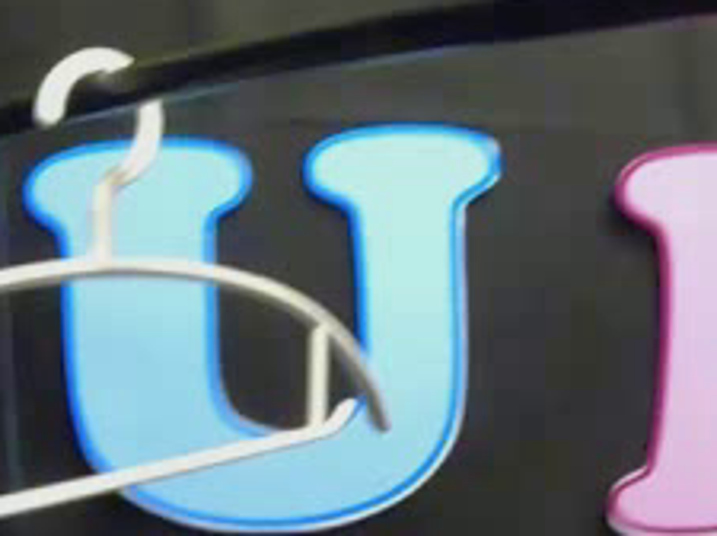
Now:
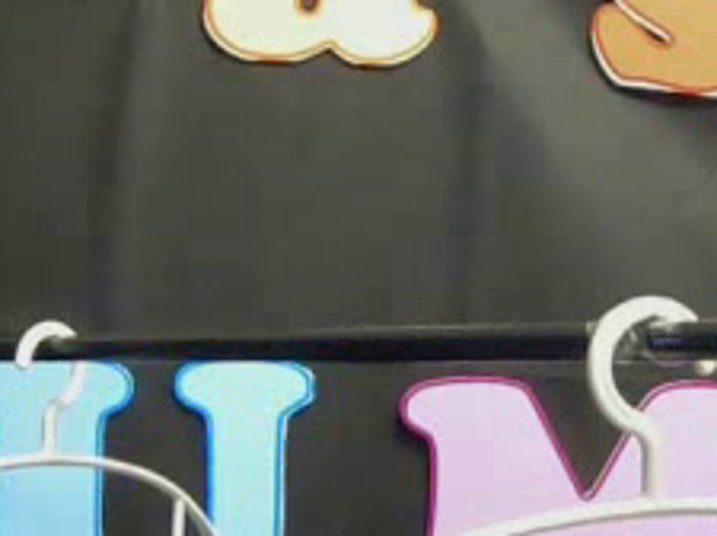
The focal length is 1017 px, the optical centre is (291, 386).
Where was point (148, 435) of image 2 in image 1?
[273, 241]
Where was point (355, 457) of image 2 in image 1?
[558, 260]
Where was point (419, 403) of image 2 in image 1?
[642, 183]
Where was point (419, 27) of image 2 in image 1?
out of view
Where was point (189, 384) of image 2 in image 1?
[326, 168]
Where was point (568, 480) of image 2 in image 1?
out of view
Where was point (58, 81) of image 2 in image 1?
out of view
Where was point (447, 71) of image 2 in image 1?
out of view
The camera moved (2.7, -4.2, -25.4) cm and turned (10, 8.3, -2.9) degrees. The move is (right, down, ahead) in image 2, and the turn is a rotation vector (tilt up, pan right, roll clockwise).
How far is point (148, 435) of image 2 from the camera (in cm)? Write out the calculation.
In image 1: (273, 241)
Lens distortion: too large to triangulate
Depth: about 95.0 cm
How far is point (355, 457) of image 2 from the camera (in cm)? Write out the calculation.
In image 1: (558, 260)
Lens distortion: too large to triangulate
Depth: about 94.5 cm
